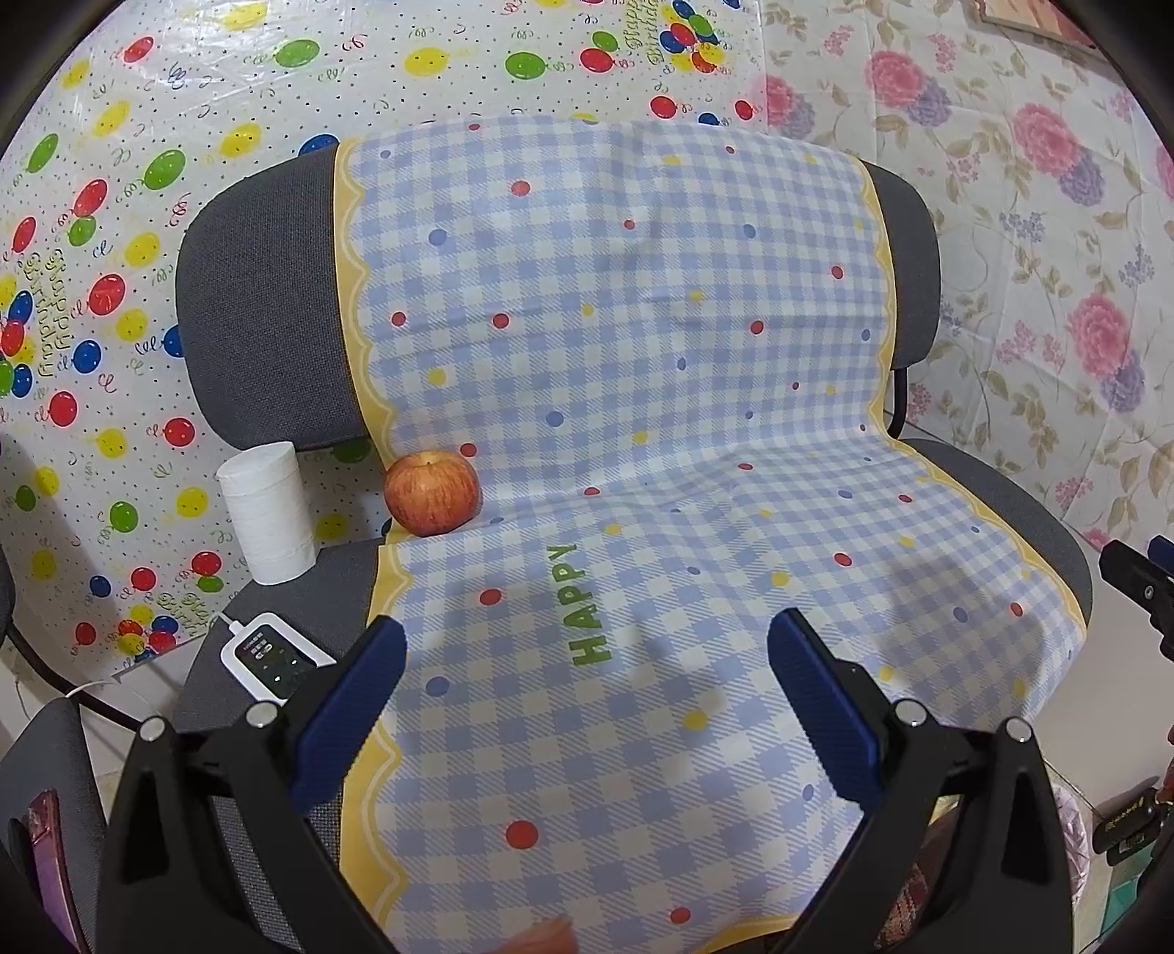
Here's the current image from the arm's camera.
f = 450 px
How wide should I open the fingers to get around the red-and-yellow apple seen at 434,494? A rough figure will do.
Around 8 centimeters across.
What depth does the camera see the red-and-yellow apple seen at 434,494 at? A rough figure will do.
Maybe 35 centimeters.
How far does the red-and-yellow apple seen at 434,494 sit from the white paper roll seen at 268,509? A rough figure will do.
About 14 centimeters, straight-line.
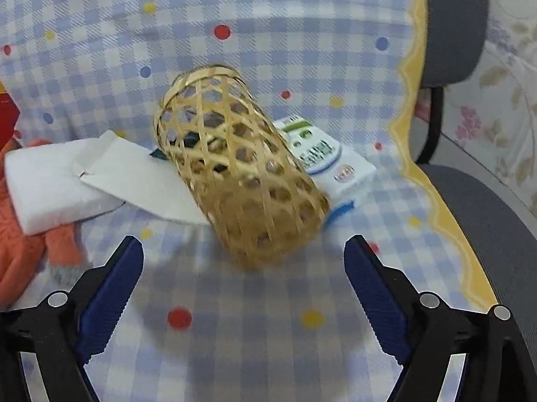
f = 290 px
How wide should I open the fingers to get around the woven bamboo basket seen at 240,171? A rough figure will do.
Around 7 centimeters across.
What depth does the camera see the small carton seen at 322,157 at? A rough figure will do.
Maybe 25 centimeters.
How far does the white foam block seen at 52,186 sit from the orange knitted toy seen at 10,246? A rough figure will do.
About 6 centimeters, straight-line.
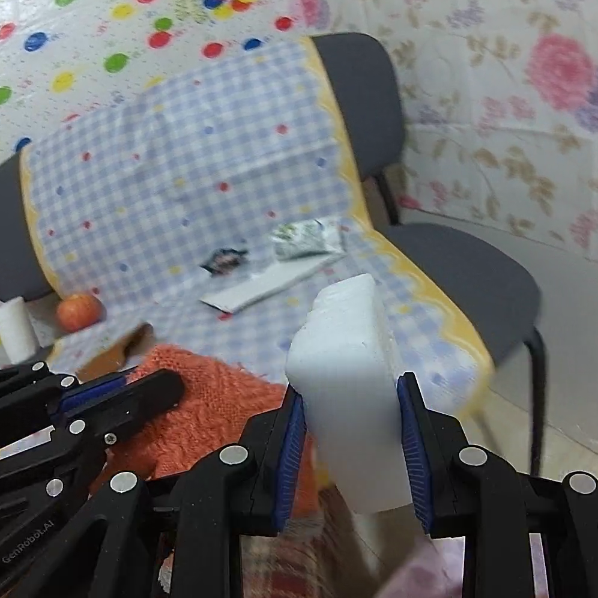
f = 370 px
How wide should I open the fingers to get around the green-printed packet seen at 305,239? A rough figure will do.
Around 10 centimeters across.
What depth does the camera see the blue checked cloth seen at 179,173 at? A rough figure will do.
Maybe 52 centimeters.
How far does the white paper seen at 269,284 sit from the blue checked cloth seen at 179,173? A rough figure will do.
About 25 centimeters, straight-line.
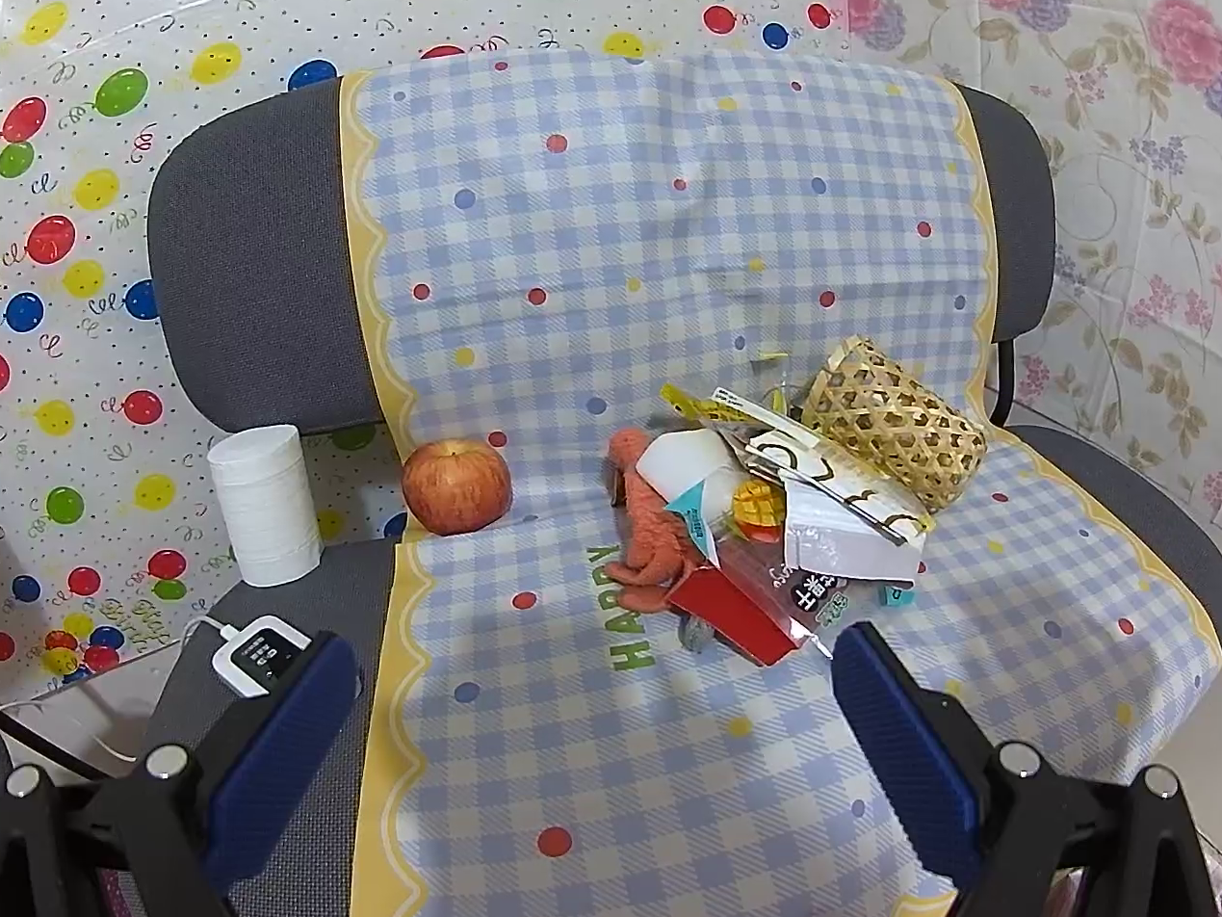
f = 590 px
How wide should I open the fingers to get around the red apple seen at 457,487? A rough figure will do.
Around 8 centimeters across.
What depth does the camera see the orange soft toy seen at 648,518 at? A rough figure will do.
Maybe 35 centimeters.
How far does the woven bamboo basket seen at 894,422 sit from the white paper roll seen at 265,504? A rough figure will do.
About 45 centimeters, straight-line.
